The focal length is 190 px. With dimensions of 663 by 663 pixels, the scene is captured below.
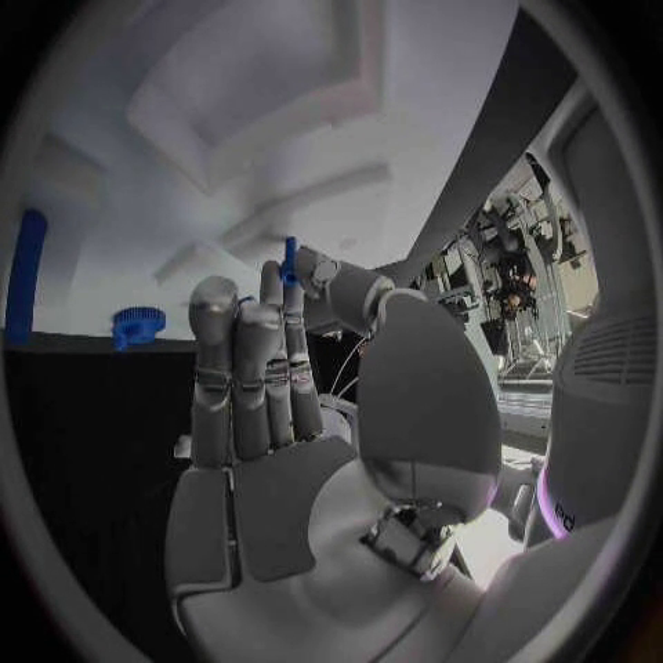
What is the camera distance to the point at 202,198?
0.071m

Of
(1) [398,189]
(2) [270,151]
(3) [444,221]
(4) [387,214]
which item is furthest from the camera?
(3) [444,221]

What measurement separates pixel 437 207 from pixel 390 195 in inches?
2.65

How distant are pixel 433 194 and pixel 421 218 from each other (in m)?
0.035

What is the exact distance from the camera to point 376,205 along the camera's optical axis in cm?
11.7

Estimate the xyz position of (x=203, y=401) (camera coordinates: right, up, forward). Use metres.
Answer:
(-0.053, -0.024, 0.068)

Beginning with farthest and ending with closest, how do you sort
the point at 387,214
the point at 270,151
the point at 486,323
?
the point at 486,323
the point at 387,214
the point at 270,151

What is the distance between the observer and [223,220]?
0.091m

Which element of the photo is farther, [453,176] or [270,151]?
[453,176]

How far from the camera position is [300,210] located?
0.326ft

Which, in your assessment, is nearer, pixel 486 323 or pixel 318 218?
pixel 318 218

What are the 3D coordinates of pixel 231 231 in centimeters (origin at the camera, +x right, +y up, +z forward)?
(-5.9, 5.0, 10.2)

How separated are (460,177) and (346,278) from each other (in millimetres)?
120

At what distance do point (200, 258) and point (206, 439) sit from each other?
0.325 ft

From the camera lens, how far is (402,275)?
1.093ft

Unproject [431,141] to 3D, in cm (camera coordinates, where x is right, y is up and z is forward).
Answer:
(5.7, 8.2, 7.1)

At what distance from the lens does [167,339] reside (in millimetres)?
249

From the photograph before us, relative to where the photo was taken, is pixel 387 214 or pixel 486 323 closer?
pixel 387 214

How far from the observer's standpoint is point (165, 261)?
96 millimetres

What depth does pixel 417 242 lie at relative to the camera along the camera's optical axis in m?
0.206

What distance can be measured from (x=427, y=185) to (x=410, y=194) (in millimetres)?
14

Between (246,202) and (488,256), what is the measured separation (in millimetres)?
2707

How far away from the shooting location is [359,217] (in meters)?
0.125
